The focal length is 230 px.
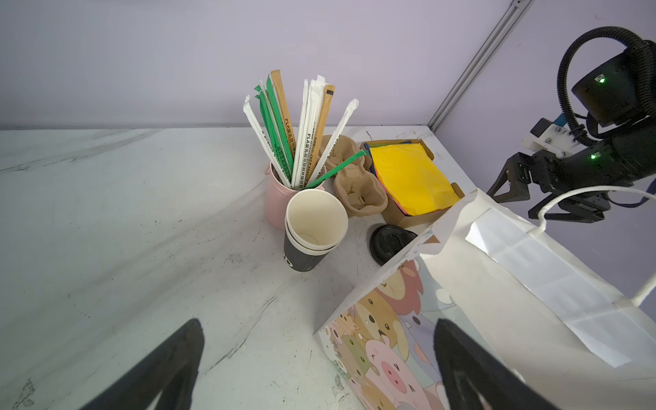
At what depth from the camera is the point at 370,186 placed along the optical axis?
506mm

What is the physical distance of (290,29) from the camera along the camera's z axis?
0.463 m

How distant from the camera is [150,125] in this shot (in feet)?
1.671

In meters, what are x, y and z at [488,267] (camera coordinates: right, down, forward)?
(0.168, 0.062, 0.233)

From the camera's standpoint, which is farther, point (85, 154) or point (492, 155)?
point (492, 155)

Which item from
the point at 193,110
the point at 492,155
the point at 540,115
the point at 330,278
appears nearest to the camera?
the point at 330,278

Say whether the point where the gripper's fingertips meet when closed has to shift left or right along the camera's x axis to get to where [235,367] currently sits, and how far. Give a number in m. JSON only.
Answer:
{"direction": "left", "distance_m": 0.115}

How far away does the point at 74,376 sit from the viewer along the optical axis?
10.19 inches

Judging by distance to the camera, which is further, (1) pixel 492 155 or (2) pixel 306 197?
(1) pixel 492 155

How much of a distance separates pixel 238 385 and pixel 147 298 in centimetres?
16.6

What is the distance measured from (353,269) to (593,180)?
1.144 ft

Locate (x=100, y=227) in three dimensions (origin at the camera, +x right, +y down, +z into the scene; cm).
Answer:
(-33.8, 3.6, 35.1)

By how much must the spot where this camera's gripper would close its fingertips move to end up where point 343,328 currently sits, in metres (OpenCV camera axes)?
(0.022, 0.077, 0.153)

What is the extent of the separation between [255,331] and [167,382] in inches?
11.48

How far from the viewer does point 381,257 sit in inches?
17.28

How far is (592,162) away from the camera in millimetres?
290

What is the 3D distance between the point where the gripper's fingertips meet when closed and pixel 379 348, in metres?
0.141

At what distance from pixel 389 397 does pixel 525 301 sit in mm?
159

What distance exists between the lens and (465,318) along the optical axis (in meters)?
0.129

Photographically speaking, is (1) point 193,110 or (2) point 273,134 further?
(1) point 193,110

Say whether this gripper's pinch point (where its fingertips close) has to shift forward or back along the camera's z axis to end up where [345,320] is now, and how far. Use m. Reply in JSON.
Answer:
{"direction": "forward", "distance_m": 0.144}

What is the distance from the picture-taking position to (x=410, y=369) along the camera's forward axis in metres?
0.179

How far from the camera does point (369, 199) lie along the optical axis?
1.659ft

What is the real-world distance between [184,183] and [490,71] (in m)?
0.860

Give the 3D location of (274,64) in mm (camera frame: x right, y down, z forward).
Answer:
(-105, -282, 503)

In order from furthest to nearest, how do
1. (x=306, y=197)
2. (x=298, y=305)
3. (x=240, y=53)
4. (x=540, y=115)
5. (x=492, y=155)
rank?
1. (x=492, y=155)
2. (x=540, y=115)
3. (x=240, y=53)
4. (x=298, y=305)
5. (x=306, y=197)

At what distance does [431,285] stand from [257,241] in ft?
1.070
